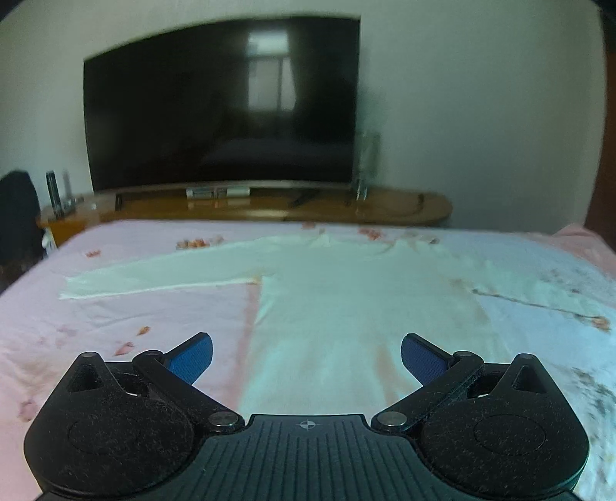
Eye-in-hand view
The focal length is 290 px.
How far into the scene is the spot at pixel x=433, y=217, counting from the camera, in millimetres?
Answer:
Around 1010mm.
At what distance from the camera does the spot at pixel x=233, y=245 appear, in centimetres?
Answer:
Looks like 56.0cm.
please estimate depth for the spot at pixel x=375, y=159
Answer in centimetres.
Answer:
About 113.1cm.
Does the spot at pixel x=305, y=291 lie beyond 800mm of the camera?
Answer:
no
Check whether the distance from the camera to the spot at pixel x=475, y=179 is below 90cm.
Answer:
no
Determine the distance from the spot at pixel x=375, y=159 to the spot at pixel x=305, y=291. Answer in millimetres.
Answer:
They're about 898mm apart.
